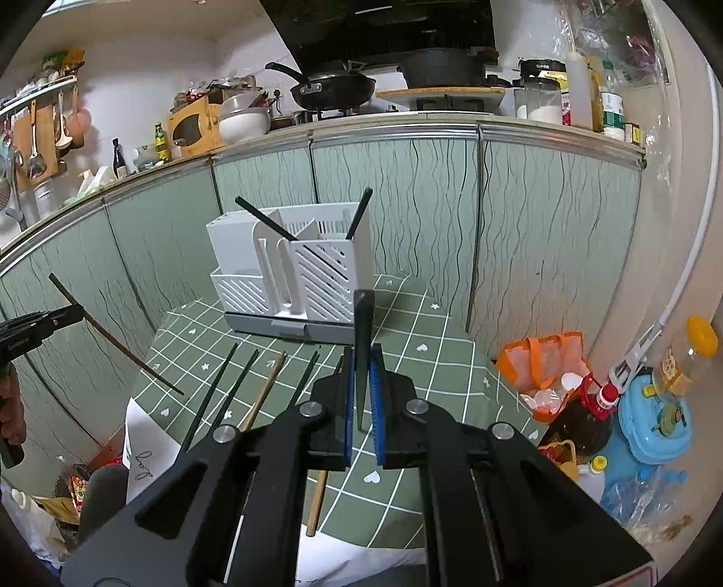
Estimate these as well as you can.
<question>For this image, determine the depth of the spot at (387, 501). (Unit: mm)</question>
<answer>201</answer>
<question>Determine whether the spot at (278, 243) is positioned farther from the camera than the spot at (307, 354). Reply YES or NO.</question>
<answer>NO</answer>
<question>quick q: the white utensil rack seen at (289, 267) under 220 mm from the cam? Reply YES or NO.</question>
<answer>NO</answer>
<question>between the spot at (282, 143) and the spot at (204, 406) which is further from camera</question>
<answer>spot at (282, 143)</answer>
